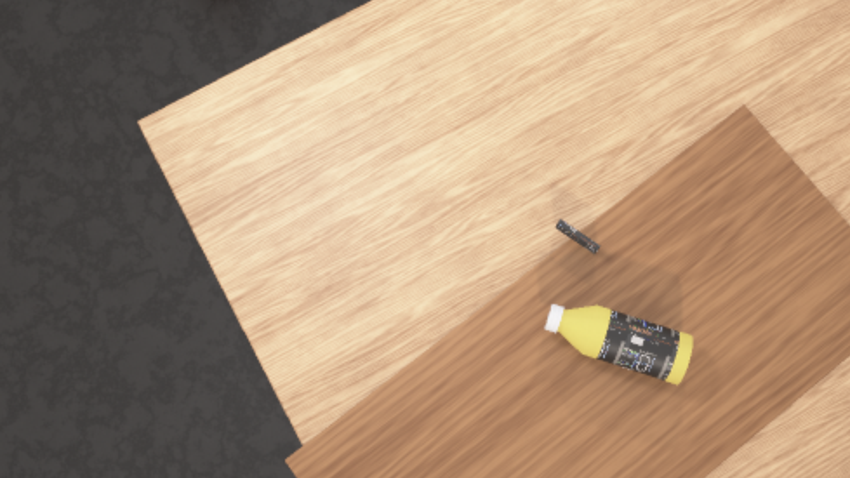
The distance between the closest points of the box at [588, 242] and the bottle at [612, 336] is 0.062 meters.
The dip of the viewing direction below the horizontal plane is 79 deg.
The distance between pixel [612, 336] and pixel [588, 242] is 0.114 meters.
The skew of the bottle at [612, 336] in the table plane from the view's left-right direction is 18 deg.
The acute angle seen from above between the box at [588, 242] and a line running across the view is 35 deg.
